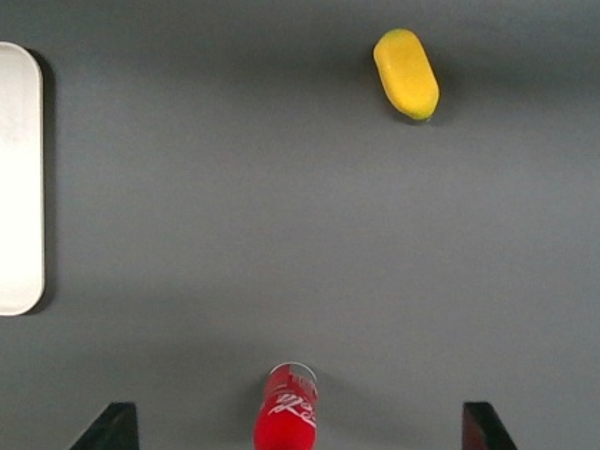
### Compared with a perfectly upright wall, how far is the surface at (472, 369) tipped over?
Roughly 90°

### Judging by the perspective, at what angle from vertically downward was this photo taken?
Roughly 5°

